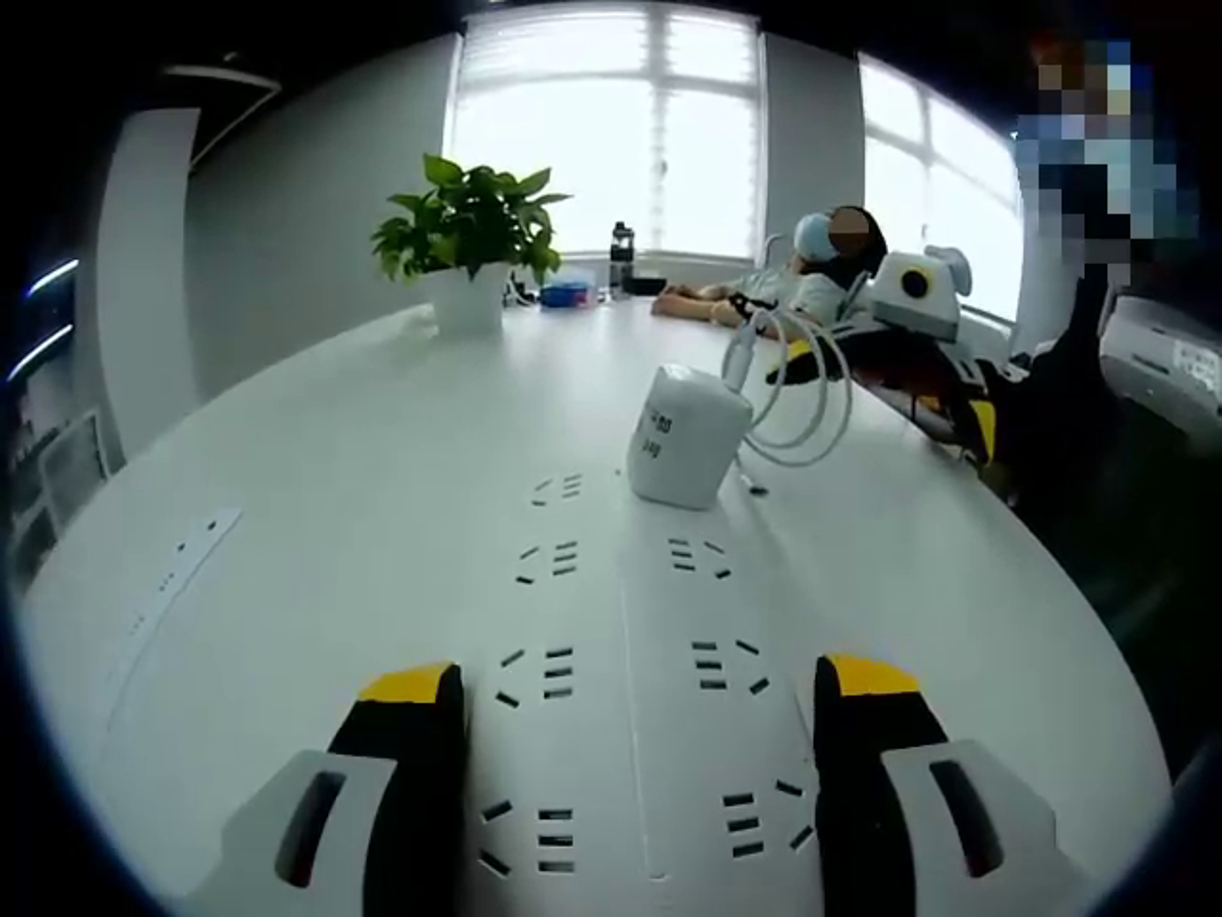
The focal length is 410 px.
<question>An arrow in the image starts at the dark bottle near (621,253) and ends at the person near (812,266). Ignoring vertical movement, which way does it point, right or left?
[A] right
[B] left</question>
<answer>[A] right</answer>
<question>Going by the picture, should the person near (812,266) be shifted left or right to make it less off-centre?
[A] right
[B] left</question>
<answer>[B] left</answer>
<question>Reading this photo right to left, which comes first, the white charger block near (690,434) or the potted plant near (470,230)?
[A] the potted plant
[B] the white charger block</question>
<answer>[B] the white charger block</answer>
<question>Suppose a hand passes sideways just in front of the lens, blocking the potted plant near (470,230) earlier than the white charger block near (690,434). From which side, left or right, did it enter?
[A] left
[B] right</question>
<answer>[A] left</answer>
<question>In image coordinates where y increases downward, which object has the smaller y value: the potted plant near (470,230) or the white charger block near (690,434)?
[A] the white charger block
[B] the potted plant</question>
<answer>[B] the potted plant</answer>
